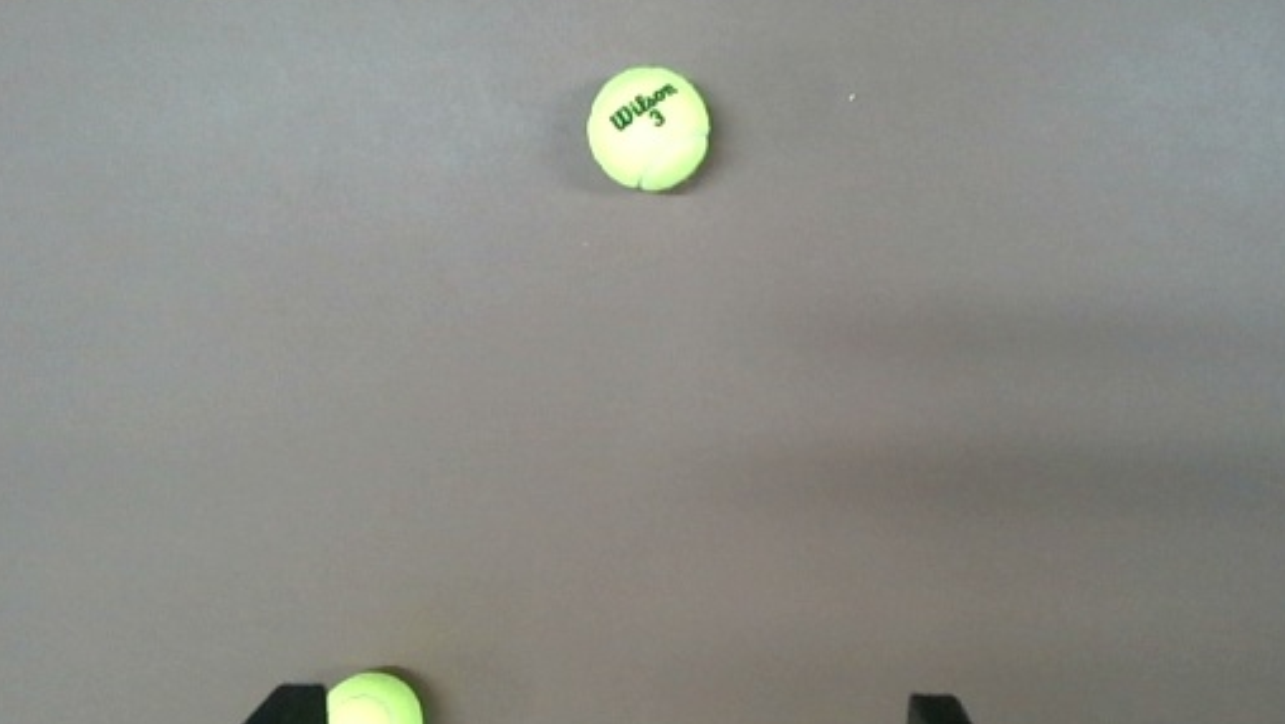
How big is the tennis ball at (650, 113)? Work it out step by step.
True span: about 6.6 cm
Edge pixels: (638, 189), (658, 69)
Span in the image = sqrt((658 - 638)^2 + (189 - 69)^2) = 122 px
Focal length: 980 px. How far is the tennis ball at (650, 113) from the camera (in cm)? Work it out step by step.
Depth = focal length * true span / span in the image = 980 * 6.6 / 122 = 53.0 cm
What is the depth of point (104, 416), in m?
0.632
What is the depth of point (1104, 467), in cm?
62.7
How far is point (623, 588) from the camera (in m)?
0.647
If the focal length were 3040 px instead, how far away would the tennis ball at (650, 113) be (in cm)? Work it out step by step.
Depth = focal length * true span / span in the image = 3040 * 6.6 / 122 = 164.5 cm
